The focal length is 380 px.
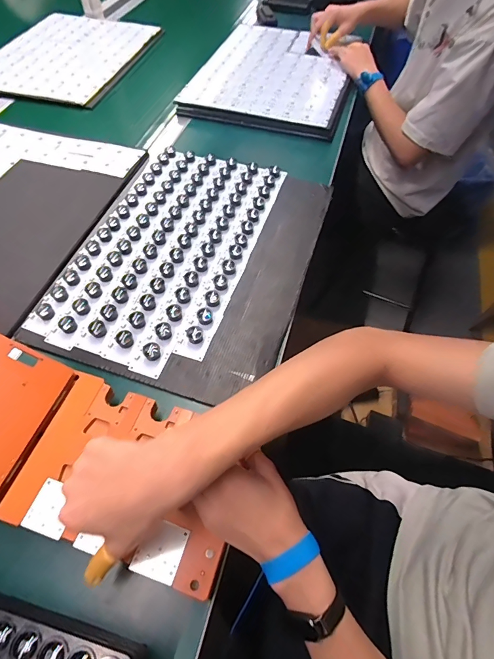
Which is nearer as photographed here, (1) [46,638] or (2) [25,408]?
(1) [46,638]

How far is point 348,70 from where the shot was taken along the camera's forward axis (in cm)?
93.4

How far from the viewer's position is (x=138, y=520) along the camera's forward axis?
0.969 ft

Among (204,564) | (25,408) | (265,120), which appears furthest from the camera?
(265,120)

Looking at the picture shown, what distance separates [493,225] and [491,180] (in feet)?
0.606

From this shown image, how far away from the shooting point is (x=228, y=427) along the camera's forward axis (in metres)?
0.322

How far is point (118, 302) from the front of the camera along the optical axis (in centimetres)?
55.6

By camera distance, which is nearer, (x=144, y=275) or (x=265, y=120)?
(x=144, y=275)

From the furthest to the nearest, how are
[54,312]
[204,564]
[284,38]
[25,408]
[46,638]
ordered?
[284,38]
[54,312]
[25,408]
[204,564]
[46,638]

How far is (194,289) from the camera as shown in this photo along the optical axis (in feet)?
1.901

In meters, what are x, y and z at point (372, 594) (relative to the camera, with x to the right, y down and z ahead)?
(0.162, 0.343, 0.486)

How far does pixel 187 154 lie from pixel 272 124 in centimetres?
21.5

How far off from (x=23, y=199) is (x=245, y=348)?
1.601ft

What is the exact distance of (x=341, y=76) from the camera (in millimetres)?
913

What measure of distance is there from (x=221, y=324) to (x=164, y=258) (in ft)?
0.518

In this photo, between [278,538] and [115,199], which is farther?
[115,199]

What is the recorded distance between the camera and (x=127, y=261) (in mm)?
605

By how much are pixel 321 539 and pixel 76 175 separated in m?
0.754

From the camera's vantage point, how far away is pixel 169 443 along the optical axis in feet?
1.011

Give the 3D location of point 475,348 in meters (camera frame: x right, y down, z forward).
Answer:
(0.210, 0.017, 0.346)

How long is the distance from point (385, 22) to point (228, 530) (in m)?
1.333

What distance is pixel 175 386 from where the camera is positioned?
1.614 feet

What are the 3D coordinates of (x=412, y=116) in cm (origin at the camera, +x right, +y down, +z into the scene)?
(35.3, -45.4, 80.2)
